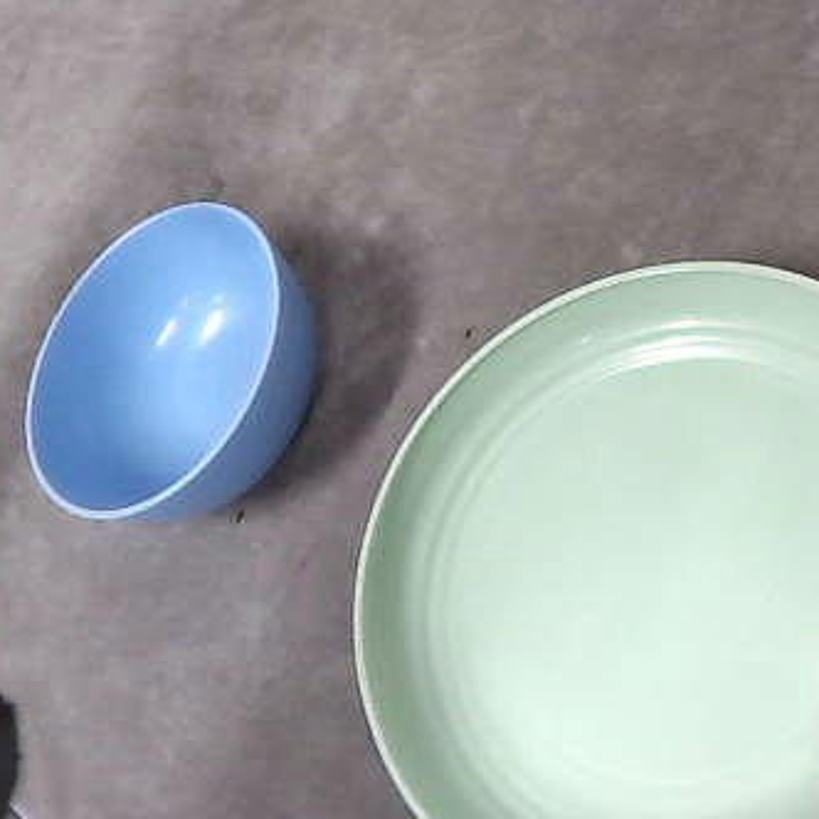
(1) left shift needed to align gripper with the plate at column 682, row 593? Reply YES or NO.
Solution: NO.
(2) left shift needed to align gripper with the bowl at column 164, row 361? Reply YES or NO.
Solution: YES.
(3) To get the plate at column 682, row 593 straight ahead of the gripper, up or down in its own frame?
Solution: Down.
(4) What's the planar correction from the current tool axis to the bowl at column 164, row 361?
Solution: Left: 11.7 centimetres; down: 6.8 centimetres.
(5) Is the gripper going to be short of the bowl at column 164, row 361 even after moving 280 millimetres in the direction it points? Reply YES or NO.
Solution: YES.
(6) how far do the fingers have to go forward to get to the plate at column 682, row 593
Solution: About 19.8 centimetres.
